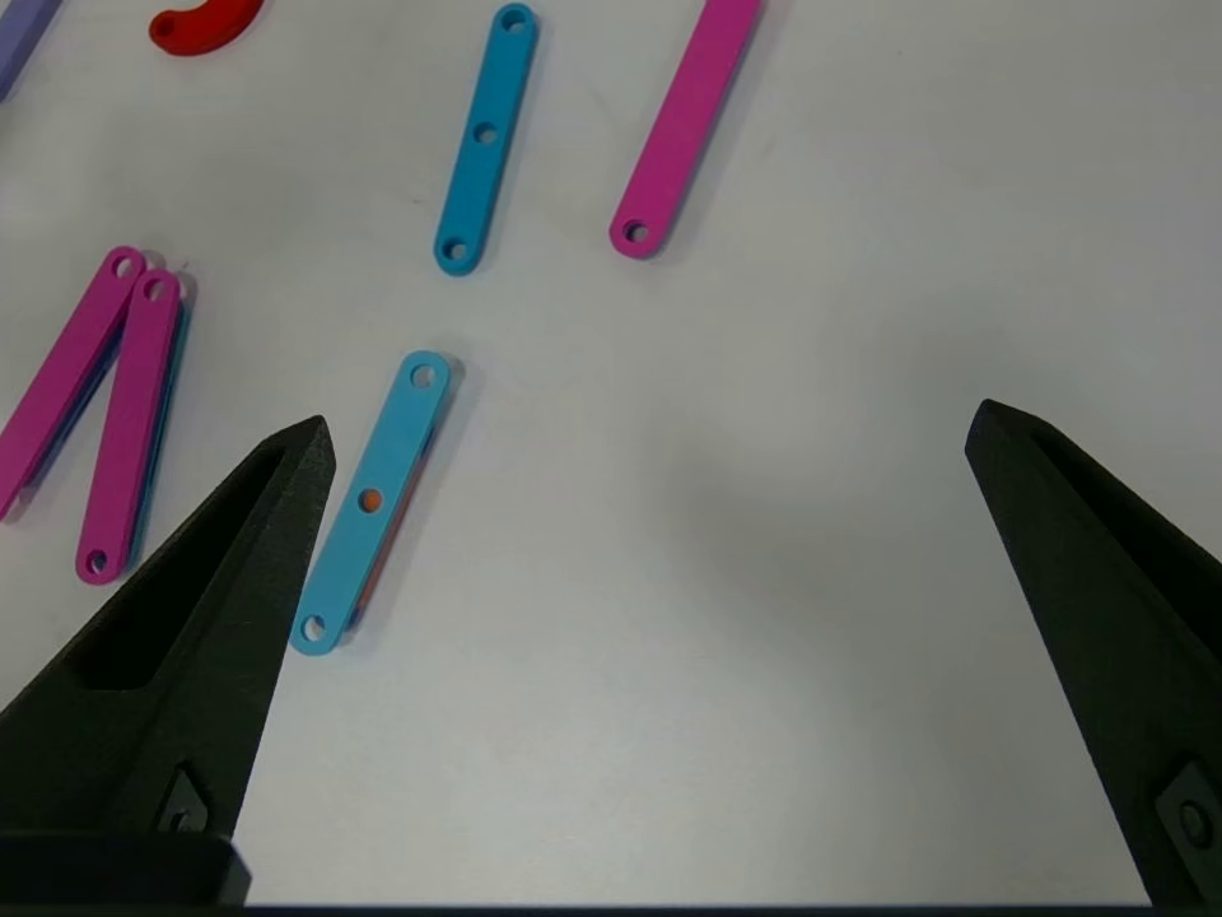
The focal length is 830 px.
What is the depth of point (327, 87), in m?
0.357
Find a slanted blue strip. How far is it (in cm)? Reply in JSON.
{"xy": [414, 403], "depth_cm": 30.8}
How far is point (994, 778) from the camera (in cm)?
26.2
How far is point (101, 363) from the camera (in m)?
0.345
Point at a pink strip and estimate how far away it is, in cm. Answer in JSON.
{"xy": [36, 422], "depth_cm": 33.6}
